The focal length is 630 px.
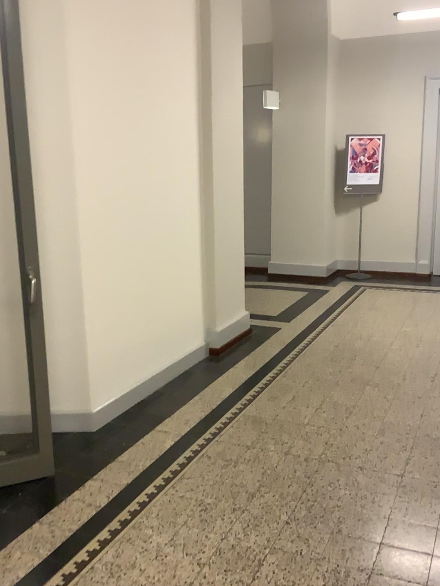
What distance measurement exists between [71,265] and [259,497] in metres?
1.61

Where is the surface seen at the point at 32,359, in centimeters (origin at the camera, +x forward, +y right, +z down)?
(300, -89, 32)

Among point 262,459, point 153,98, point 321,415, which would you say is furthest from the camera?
point 153,98

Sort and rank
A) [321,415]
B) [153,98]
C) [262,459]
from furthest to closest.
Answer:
[153,98]
[321,415]
[262,459]

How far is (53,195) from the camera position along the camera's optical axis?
345 centimetres

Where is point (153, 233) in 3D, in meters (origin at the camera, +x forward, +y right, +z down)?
(4.23, -0.45, -0.40)

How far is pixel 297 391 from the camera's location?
165 inches

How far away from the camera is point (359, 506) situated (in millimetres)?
2825

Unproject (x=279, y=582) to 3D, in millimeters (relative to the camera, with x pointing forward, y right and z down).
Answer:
(2341, 219, 1065)

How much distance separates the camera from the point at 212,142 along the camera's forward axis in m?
4.86

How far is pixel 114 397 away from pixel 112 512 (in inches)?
47.1

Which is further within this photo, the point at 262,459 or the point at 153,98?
the point at 153,98

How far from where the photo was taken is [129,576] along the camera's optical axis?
238cm

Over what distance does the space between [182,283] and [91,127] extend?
1.60 meters

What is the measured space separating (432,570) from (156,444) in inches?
61.3

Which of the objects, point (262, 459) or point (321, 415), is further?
point (321, 415)

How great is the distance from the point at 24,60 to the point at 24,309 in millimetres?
1310

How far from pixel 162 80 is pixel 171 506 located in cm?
273

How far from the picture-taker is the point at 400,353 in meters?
4.91

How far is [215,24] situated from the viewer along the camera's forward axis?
15.5 feet

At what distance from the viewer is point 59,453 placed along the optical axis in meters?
3.35

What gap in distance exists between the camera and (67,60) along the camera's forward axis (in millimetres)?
3313
